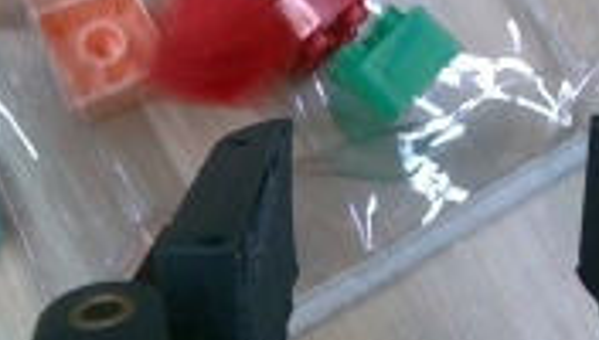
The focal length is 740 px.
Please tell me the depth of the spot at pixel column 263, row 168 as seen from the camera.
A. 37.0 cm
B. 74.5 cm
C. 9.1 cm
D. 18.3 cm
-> C
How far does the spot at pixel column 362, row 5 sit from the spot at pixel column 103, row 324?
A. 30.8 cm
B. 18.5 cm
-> B
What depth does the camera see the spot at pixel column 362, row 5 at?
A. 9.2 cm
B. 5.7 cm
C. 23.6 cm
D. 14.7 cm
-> C
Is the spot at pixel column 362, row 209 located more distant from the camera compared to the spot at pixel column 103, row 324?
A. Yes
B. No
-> A
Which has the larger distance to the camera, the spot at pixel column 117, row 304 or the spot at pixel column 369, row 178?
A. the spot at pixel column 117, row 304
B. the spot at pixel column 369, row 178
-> B
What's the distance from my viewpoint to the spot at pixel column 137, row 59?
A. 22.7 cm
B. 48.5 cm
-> A
